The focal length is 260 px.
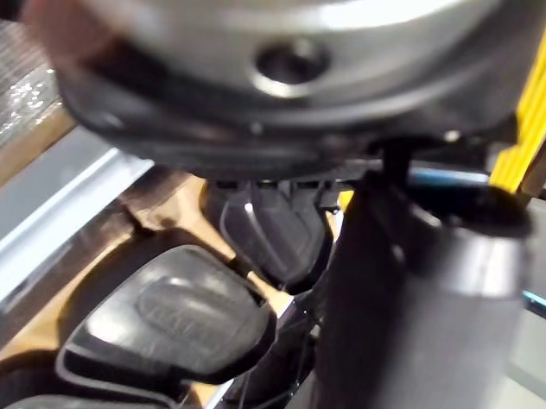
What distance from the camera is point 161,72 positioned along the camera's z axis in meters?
0.046

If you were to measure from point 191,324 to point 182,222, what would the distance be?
0.401ft

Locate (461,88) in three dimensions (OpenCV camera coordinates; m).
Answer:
(0.033, -0.020, 0.044)

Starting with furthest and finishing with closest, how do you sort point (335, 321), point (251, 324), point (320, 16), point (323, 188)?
1. point (251, 324)
2. point (323, 188)
3. point (335, 321)
4. point (320, 16)

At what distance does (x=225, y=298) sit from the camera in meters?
0.292

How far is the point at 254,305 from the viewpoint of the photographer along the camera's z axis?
0.321m

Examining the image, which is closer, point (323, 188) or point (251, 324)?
point (323, 188)

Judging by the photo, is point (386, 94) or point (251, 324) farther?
point (251, 324)

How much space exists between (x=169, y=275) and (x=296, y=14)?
25.3cm

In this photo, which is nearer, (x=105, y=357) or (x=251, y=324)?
(x=105, y=357)

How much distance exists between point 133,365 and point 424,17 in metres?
0.328

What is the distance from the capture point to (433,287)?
1.65 inches

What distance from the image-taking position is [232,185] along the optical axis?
10.9 cm

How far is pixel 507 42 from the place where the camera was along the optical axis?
4.0 cm

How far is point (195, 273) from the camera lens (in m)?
0.261

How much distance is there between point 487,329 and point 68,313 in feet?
0.892

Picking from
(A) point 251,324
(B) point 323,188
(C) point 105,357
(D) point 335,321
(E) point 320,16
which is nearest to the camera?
(E) point 320,16

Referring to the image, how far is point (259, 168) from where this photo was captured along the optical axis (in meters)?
0.066

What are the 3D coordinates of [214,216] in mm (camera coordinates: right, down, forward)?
(-55, 11, 247)

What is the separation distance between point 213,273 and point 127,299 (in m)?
0.079

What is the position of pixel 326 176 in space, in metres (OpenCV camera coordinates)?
(0.015, -0.008, 0.070)

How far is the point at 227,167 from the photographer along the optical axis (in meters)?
0.066

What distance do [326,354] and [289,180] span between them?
0.169 ft
